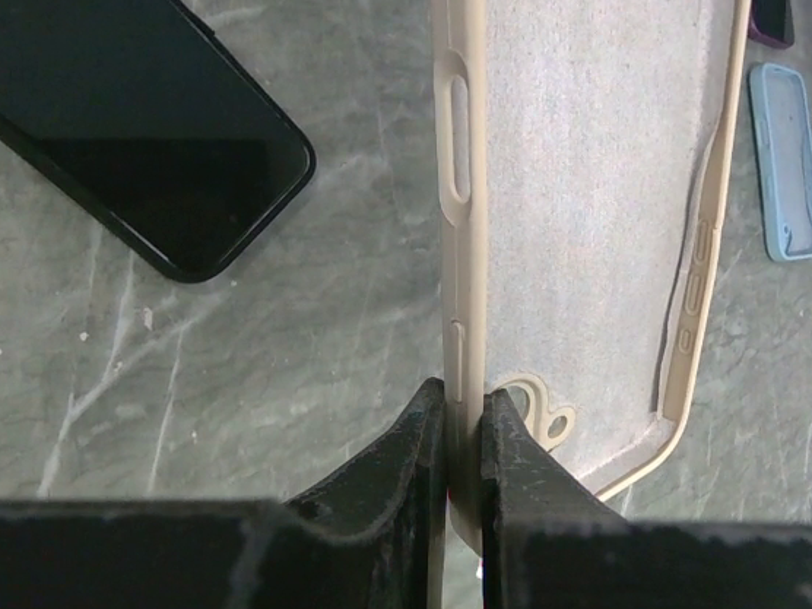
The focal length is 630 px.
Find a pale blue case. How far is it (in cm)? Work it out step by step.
Position in the image: (774, 82)
Endpoints: (776, 65), (797, 259)
Span in pixels = √((797 - 776)² + (259 - 65)²) = 195 px
Actual span ≈ 15.6 cm
Depth = focal length × actual span / span in pixels = 630 × 15.6 / 195 = 50.4 cm
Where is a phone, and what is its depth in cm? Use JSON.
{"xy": [66, 51], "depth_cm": 19.9}
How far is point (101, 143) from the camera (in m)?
0.204
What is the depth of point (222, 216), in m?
0.228
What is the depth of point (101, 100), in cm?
20.5
